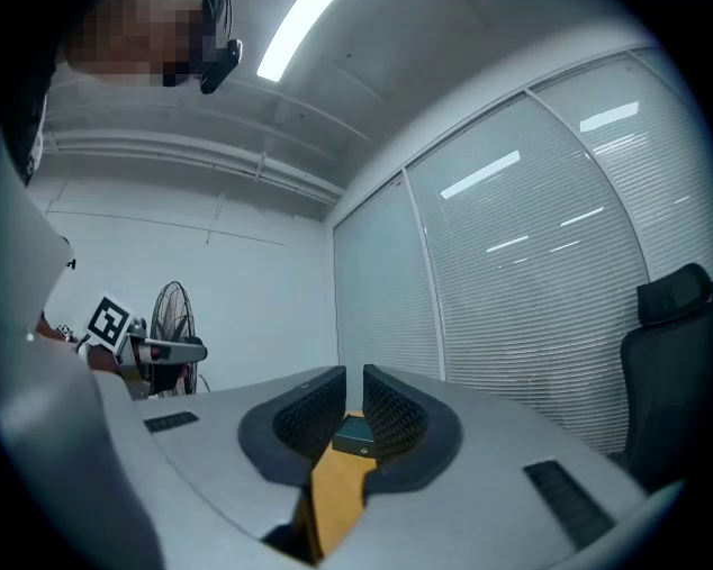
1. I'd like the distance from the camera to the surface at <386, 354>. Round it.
~1.2 m
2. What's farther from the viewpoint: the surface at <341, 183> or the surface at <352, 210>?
the surface at <341, 183>
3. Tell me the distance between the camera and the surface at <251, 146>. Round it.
~1.8 m
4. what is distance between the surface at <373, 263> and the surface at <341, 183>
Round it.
~1.4 m
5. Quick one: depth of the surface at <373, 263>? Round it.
~1.4 m
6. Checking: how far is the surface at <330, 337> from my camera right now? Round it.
~1.8 m
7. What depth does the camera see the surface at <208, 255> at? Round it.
~1.4 m
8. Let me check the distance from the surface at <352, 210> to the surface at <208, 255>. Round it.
~1.6 m
